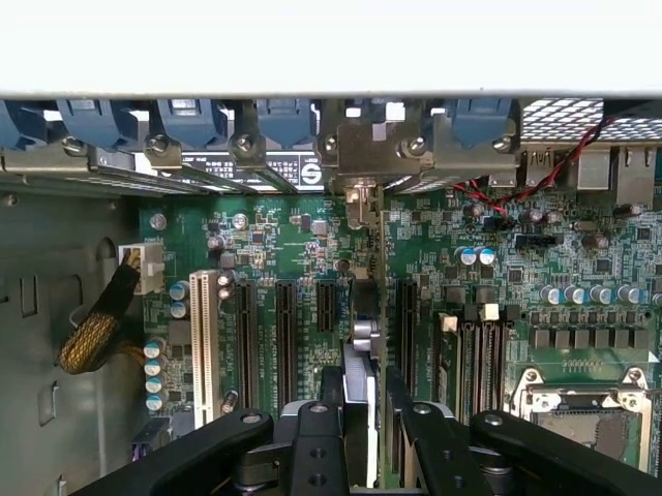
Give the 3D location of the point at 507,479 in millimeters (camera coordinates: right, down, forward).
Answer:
(41, 52, 92)

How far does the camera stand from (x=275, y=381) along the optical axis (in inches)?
8.38

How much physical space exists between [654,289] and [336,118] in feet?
0.688

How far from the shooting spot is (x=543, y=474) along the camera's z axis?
0.281 feet

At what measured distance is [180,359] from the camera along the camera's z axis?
21.1cm

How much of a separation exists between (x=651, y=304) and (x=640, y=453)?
0.081 metres

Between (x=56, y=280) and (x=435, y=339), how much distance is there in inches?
6.86

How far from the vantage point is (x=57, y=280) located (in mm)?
157

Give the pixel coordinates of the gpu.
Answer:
[357,347]

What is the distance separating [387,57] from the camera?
0.054 m

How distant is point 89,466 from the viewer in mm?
177

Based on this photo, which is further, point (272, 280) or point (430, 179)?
point (272, 280)

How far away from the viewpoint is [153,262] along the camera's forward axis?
0.638ft

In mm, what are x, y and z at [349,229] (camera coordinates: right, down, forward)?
(10, -12, 207)

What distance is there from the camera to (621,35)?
0.054m

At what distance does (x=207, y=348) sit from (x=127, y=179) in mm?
103

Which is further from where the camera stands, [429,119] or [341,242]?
[341,242]

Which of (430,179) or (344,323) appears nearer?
(430,179)
